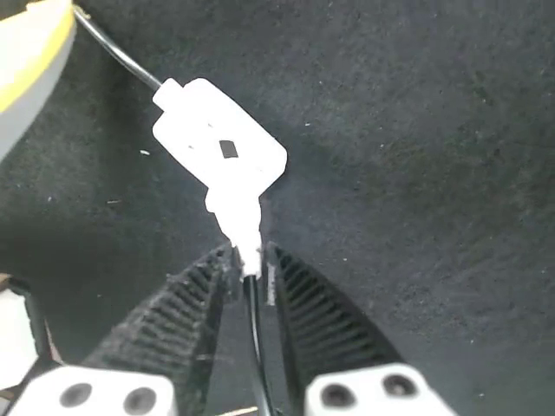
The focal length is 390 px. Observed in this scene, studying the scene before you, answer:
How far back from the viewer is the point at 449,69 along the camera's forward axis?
151 mm

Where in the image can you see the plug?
[236,213]

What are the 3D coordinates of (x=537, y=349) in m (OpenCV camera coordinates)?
(0.143, 0.079, 0.213)

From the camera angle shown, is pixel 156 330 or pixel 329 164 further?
pixel 329 164

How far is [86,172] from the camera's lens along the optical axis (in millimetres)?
178

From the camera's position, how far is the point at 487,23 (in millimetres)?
143

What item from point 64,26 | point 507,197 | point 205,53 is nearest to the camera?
point 64,26

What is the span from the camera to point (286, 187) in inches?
6.94

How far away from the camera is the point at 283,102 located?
159 mm

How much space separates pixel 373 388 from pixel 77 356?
0.22 metres

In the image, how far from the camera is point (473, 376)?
0.22 metres

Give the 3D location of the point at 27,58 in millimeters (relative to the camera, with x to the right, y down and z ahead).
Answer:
(-65, -38, 105)

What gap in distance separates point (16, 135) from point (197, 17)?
3.00 inches

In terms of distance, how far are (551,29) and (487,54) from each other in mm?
23

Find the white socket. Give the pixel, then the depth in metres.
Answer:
(220, 147), 0.155 metres

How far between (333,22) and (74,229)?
0.494ft

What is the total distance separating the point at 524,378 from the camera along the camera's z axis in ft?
0.73

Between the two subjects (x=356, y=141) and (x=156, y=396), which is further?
(x=356, y=141)

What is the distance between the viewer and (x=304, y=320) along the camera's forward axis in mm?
94
